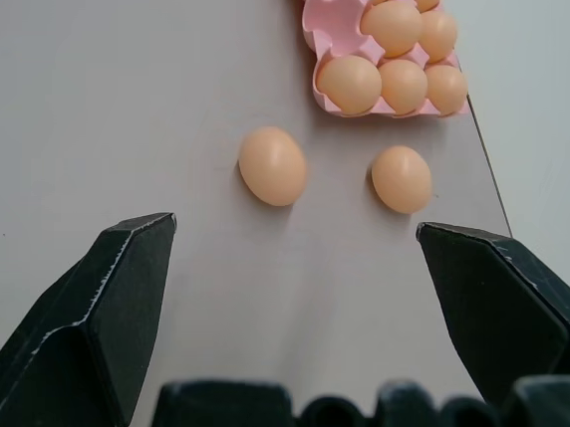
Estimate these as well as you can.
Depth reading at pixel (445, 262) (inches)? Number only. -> 4
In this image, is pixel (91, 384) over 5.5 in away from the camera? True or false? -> False
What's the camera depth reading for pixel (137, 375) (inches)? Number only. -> 3
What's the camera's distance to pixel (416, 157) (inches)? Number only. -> 11
